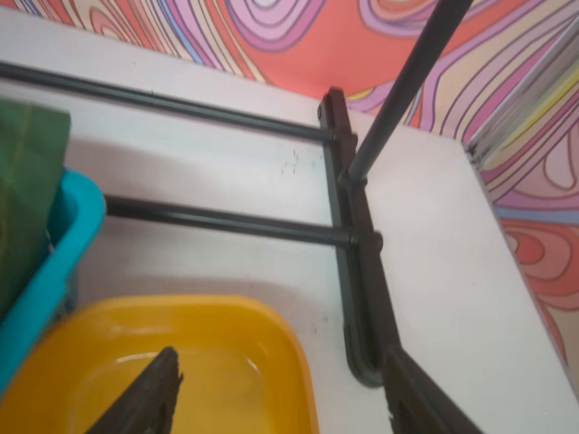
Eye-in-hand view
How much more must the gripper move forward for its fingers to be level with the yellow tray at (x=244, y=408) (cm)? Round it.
6

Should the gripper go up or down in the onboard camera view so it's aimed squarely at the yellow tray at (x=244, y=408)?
down

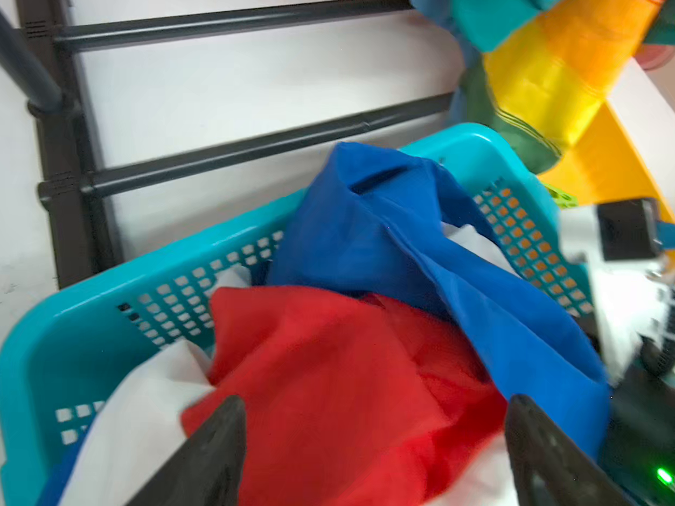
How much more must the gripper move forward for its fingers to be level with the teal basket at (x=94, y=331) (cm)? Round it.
9

